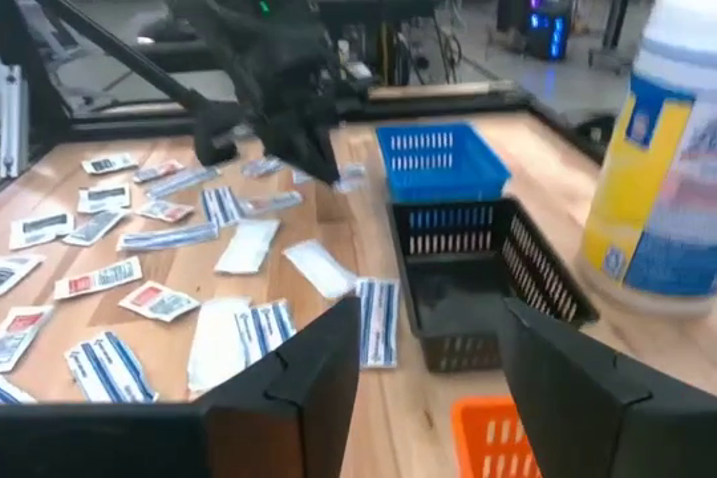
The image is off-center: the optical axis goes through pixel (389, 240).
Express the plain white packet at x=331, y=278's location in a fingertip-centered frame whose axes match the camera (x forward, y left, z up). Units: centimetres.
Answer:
(25.3, 6.0, -1.2)
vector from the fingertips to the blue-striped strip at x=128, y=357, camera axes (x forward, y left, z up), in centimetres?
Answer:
(18.4, 18.9, -6.1)
